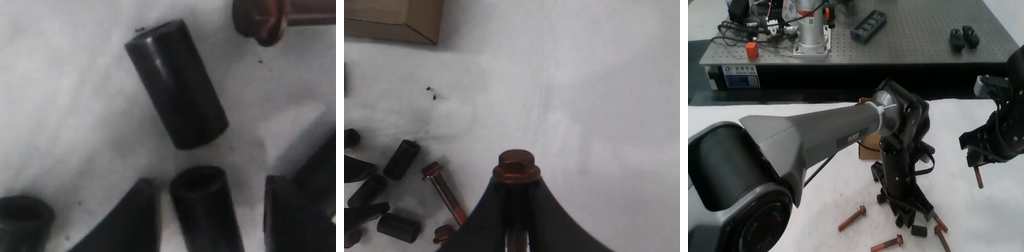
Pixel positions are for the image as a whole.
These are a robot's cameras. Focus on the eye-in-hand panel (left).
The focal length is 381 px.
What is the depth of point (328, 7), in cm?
11.2
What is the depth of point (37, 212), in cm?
11.5
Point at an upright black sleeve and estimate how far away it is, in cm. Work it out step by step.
Pixel: (208, 226)
Endpoints: (183, 234), (236, 220)
Apparent span = √((236 - 183)² + (234 - 220)²) = 55 px
Actual span ≈ 1.8 cm
Distance = focal length · actual span / apparent span = 381 · 1.8 / 55 = 12.5 cm
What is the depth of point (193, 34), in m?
0.12
